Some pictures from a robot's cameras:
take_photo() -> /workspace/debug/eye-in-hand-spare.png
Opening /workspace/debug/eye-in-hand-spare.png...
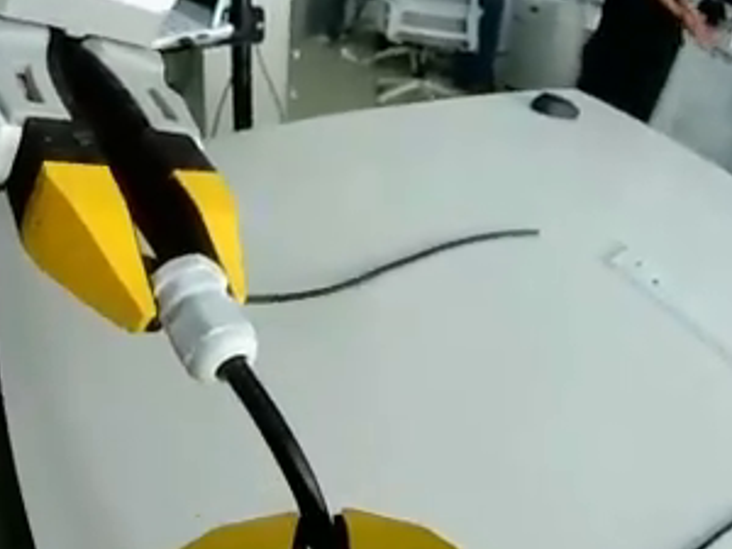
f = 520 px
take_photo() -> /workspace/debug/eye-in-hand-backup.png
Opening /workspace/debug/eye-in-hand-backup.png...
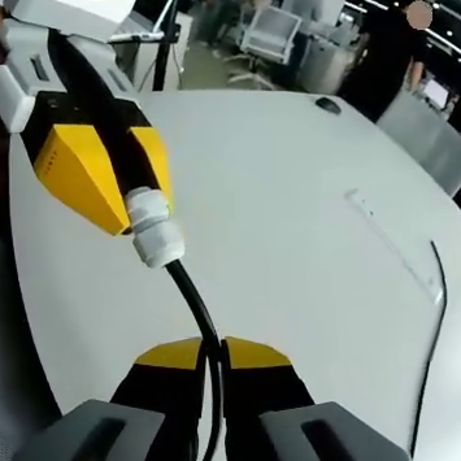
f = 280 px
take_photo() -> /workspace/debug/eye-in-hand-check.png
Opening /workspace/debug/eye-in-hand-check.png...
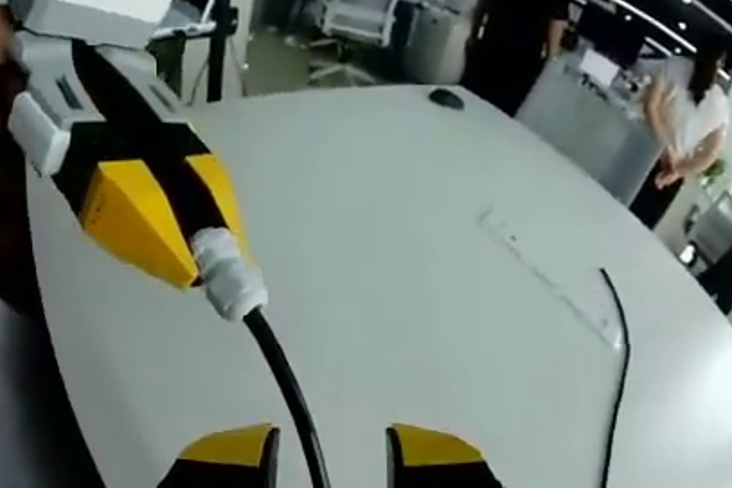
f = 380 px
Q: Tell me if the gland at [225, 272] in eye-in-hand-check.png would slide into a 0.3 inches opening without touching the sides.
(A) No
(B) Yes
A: (A) No
